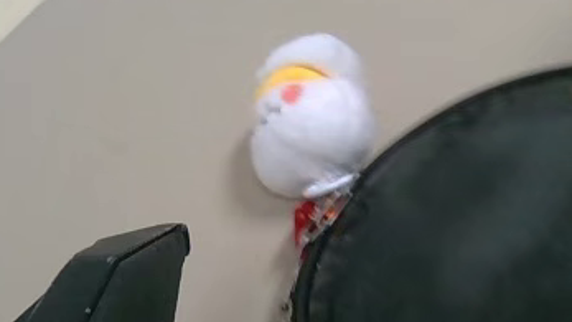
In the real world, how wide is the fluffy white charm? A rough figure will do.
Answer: 4 centimeters wide.
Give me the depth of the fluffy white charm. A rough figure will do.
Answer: Around 23 centimeters.
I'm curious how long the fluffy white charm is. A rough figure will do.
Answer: My estimate is 6 centimeters.
